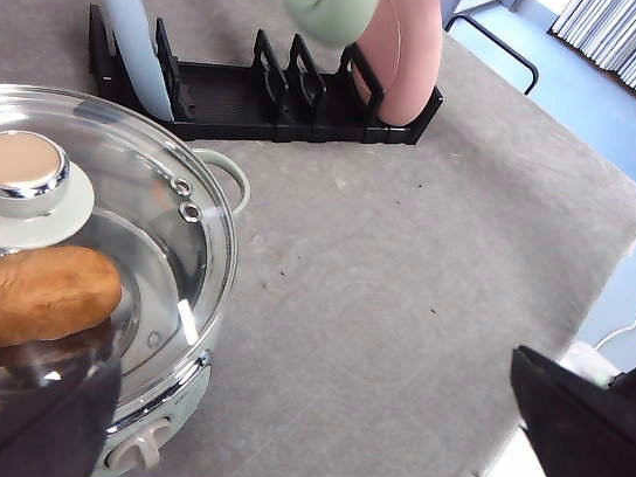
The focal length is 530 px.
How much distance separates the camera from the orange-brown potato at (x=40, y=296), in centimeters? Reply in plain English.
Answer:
The camera is separated from the orange-brown potato at (x=40, y=296) by 34 centimeters.
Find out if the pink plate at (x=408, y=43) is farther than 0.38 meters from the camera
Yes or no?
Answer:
yes
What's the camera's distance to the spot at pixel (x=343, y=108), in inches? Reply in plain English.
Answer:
The spot at pixel (x=343, y=108) lies at roughly 29 inches from the camera.
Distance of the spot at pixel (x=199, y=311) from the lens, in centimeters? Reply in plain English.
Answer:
From the viewpoint of this photo, the spot at pixel (x=199, y=311) is 33 centimeters away.
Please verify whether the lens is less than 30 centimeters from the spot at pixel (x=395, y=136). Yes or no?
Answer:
no
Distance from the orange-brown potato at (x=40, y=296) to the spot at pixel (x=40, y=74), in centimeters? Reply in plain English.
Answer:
The spot at pixel (x=40, y=74) and the orange-brown potato at (x=40, y=296) sit about 36 centimeters from each other.
